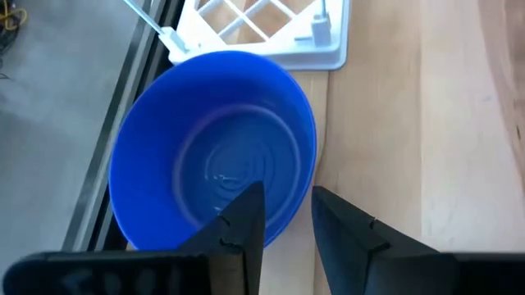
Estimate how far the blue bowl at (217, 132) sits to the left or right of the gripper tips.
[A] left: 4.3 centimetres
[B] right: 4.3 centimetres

A

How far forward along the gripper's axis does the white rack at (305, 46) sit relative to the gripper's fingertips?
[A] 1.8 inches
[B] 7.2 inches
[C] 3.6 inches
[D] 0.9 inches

C

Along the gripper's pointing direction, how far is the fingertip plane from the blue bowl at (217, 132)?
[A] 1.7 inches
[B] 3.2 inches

B

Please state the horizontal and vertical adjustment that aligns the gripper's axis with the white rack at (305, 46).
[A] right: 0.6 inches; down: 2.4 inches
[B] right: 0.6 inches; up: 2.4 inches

B

